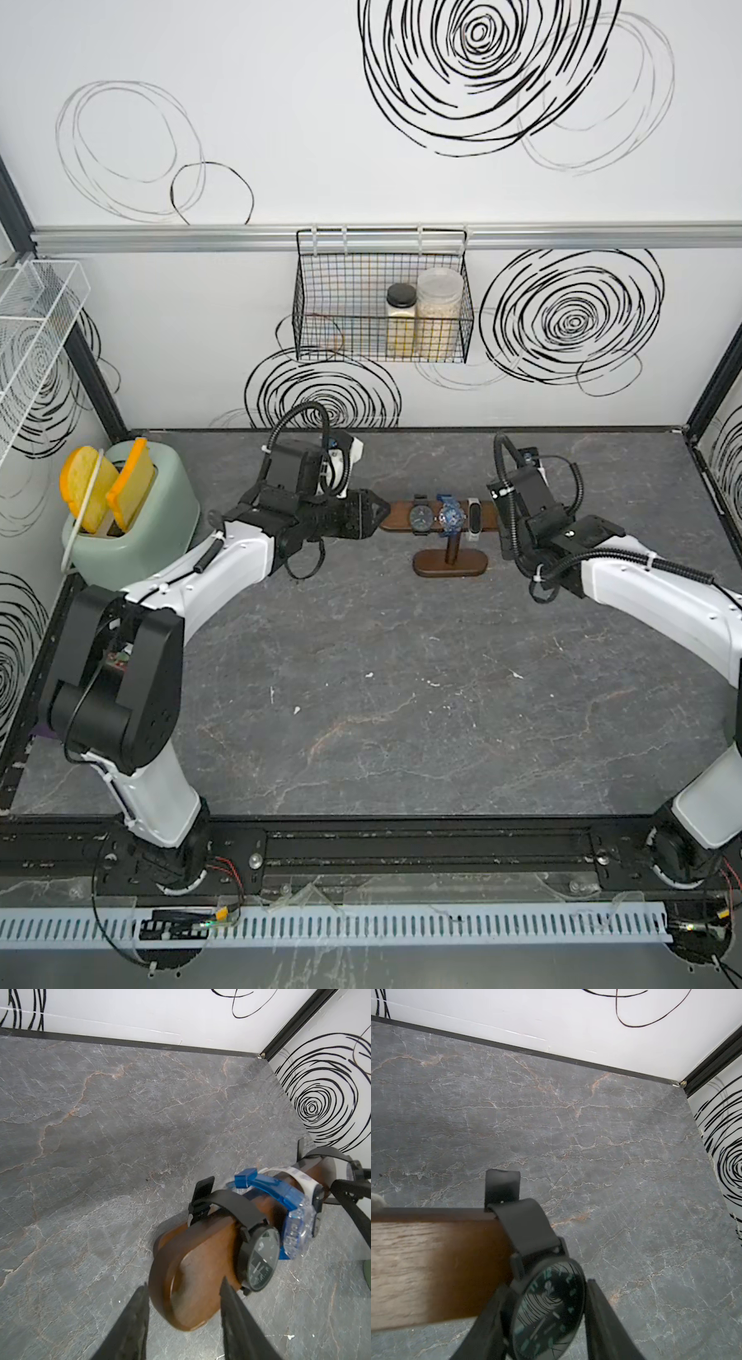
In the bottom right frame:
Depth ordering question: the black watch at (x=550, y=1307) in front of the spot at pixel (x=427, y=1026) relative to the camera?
Yes.
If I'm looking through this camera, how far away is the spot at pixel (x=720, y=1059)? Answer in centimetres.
43.9 centimetres.
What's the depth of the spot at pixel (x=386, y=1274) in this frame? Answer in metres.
0.078 metres.
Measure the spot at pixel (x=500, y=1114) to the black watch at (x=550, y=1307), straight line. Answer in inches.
10.7 inches.
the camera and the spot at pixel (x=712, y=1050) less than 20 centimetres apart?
No.
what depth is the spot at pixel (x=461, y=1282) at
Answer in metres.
0.089 metres.
